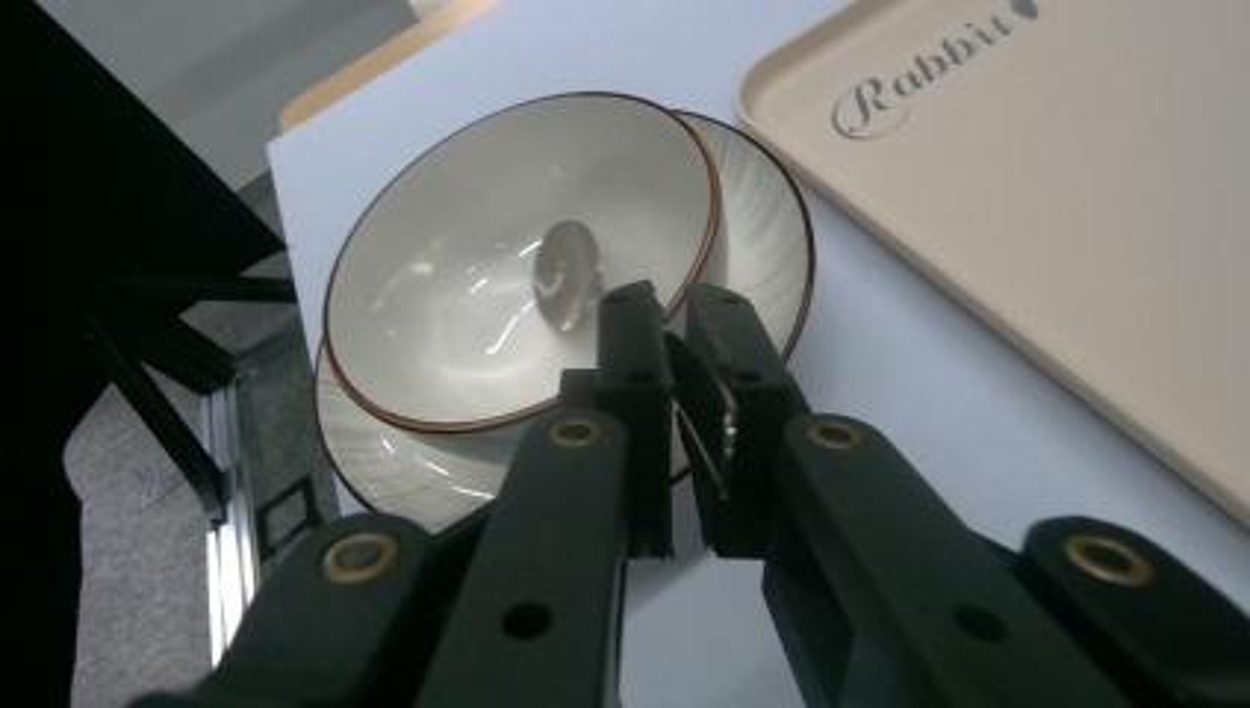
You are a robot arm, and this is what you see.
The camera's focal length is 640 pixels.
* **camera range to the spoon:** 20.9 cm
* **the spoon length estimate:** 3.5 cm
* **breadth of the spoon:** 2.2 cm
